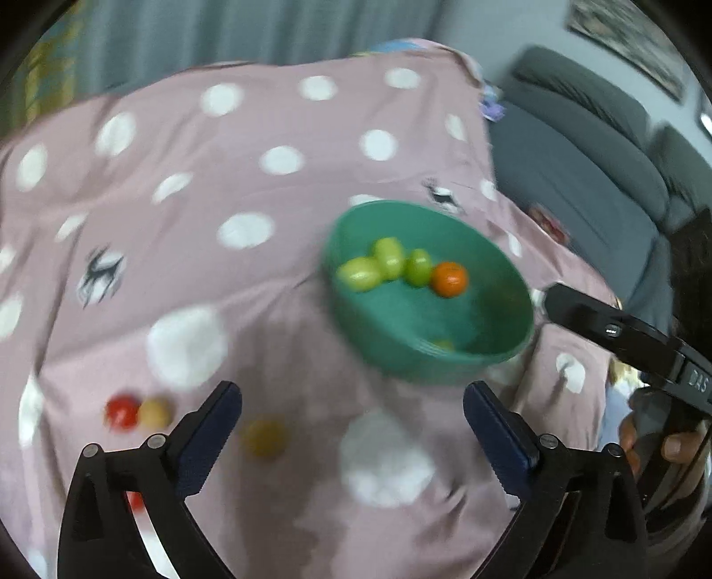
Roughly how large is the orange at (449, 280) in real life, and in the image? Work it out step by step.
True size ≈ 4.2 cm
Endpoints: (446, 298), (453, 262)
Apparent size = √((453 − 446)² + (298 − 262)²) = 37 px
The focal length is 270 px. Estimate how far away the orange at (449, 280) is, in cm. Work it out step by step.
Distance = focal length × true size / apparent size = 270 × 4.2 / 37 = 30.6 cm
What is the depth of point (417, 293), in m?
0.311
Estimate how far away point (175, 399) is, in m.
0.174
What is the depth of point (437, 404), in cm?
22.1
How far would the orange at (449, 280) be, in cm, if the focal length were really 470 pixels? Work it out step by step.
Distance = focal length × true size / apparent size = 470 × 4.2 / 37 = 53.4 cm
